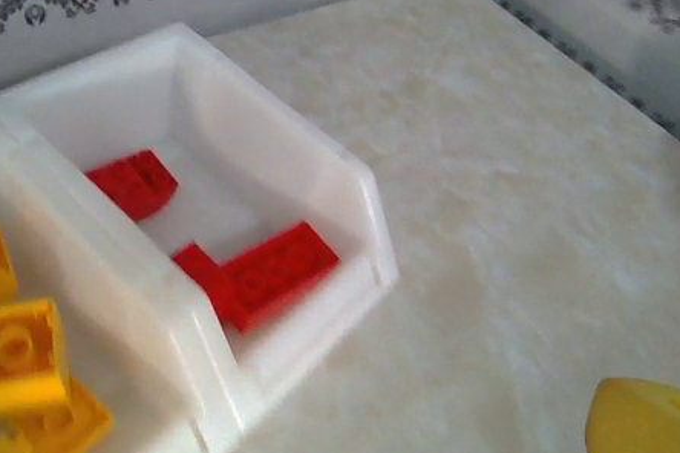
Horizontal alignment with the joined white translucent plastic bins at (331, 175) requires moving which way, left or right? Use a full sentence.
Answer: To grasp the joined white translucent plastic bins at (331, 175), the jaws have to slide right.
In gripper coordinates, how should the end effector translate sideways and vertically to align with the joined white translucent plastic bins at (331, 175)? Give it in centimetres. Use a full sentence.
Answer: The sideways and vertical offset from the gripper's axis to the joined white translucent plastic bins at (331, 175) is 2.2 cm right and 5.6 cm down.
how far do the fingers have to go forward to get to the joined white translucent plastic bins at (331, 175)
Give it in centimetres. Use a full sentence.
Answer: Depth-wise, along the approach, the joined white translucent plastic bins at (331, 175) lies in front of the fingers by 20.7 cm.
